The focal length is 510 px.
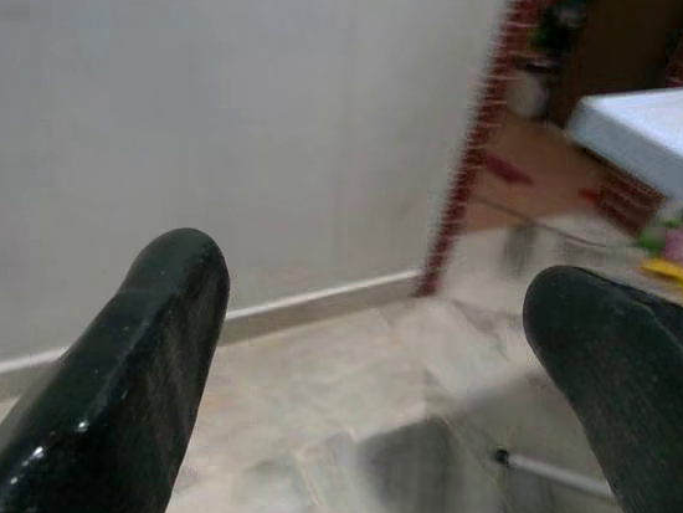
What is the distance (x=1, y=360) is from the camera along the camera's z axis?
0.864 metres

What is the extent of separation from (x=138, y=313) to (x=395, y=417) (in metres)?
0.984

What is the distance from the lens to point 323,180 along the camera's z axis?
3.063 ft

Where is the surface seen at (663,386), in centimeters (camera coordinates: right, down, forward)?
(4.2, 1.7, 6.5)

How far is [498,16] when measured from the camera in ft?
2.892

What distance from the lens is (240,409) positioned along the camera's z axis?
0.964m

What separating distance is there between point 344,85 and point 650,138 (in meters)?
0.505

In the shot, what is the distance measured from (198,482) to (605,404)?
0.906 meters

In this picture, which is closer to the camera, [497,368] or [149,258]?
[149,258]

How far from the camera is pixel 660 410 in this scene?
0.066m

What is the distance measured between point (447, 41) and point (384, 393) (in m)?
0.687

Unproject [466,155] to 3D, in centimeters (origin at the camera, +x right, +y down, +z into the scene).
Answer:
(25.7, -20.8, 102.9)

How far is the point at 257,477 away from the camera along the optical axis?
2.884ft

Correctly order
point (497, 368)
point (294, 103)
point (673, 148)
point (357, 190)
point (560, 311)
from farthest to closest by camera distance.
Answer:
point (497, 368)
point (357, 190)
point (294, 103)
point (673, 148)
point (560, 311)

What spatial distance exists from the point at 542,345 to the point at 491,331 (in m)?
1.170

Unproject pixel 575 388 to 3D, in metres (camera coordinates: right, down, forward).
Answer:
(0.041, 0.023, 0.088)

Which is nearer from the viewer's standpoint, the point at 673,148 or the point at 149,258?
the point at 149,258

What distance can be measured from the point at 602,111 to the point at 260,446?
0.766 metres

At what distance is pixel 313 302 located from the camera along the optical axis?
1.117 meters

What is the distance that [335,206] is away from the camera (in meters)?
0.986

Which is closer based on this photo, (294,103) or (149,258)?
(149,258)

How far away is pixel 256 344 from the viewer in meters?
1.086

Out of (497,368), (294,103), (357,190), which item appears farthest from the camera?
(497,368)
